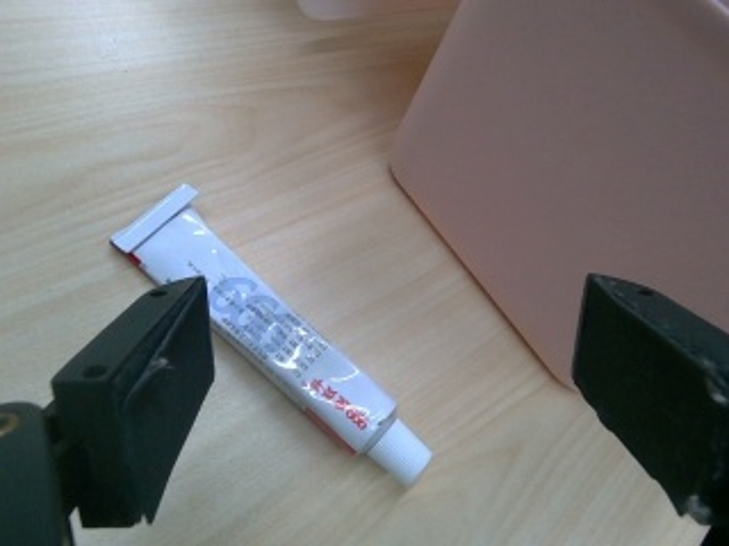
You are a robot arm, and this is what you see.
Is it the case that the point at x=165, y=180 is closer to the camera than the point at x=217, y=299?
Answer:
No
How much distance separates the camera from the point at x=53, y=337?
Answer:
0.150 meters
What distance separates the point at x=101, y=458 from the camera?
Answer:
0.064 meters
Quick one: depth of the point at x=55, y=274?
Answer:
0.160 meters
